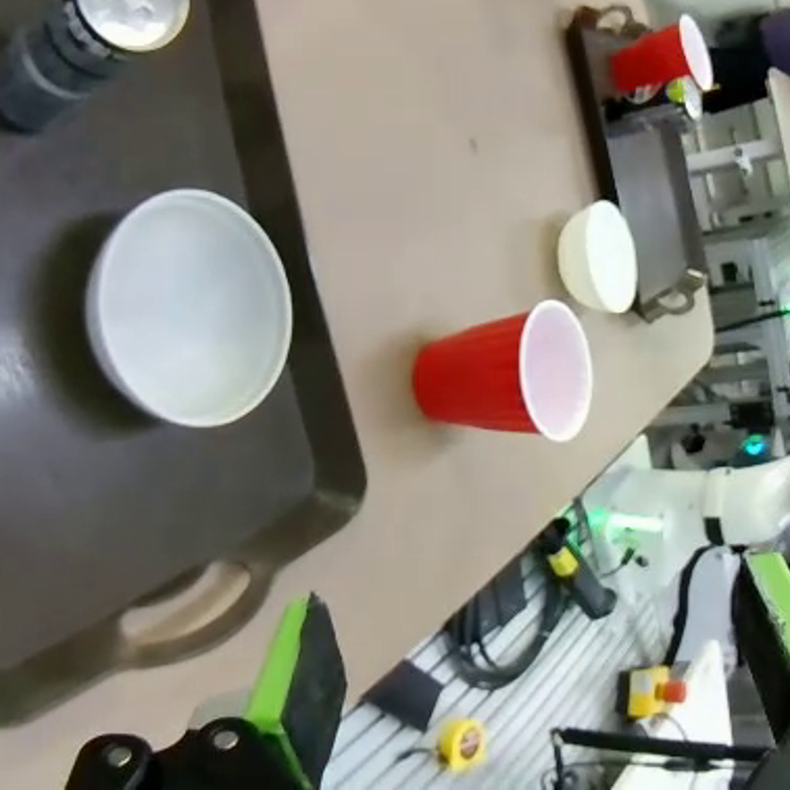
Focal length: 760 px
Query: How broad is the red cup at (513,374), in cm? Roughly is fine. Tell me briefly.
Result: 8 cm wide.
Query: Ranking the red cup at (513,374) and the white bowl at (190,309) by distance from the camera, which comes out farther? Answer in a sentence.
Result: The farther one is the red cup.
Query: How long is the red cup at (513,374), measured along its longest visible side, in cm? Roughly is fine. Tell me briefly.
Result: Maybe 13 cm.
